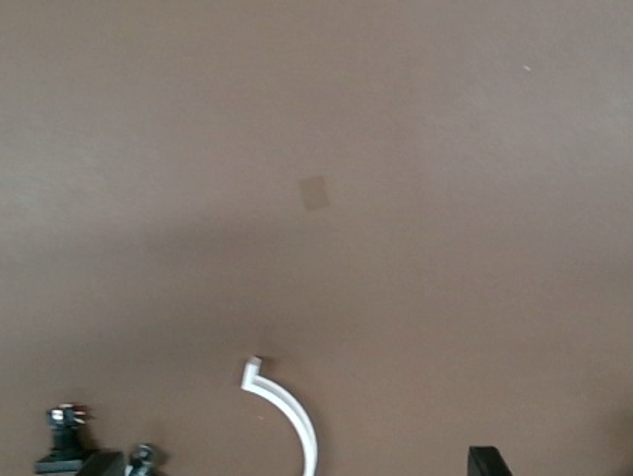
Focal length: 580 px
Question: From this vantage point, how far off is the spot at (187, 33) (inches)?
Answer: 20.5 in.

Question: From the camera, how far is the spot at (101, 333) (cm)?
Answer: 57.0 cm.

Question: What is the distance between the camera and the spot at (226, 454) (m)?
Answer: 0.574 m.

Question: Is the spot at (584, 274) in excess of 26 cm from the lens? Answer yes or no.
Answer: Yes.

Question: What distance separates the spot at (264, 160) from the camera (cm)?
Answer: 53.1 cm.

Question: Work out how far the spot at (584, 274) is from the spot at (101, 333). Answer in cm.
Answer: 45.9 cm.

